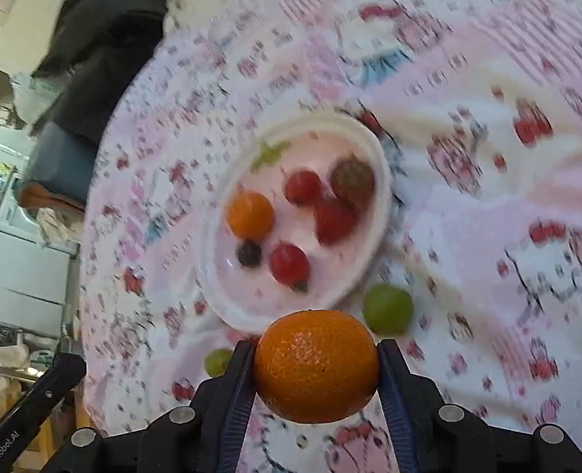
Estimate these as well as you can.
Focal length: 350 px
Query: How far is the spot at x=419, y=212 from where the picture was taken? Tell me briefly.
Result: It's about 21.8cm away.
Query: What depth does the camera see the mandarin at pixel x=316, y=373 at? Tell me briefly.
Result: Around 9.4cm.
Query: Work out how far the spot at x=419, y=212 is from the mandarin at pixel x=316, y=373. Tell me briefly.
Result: Somewhere around 15.6cm.
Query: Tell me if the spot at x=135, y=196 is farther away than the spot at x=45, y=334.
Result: Nope
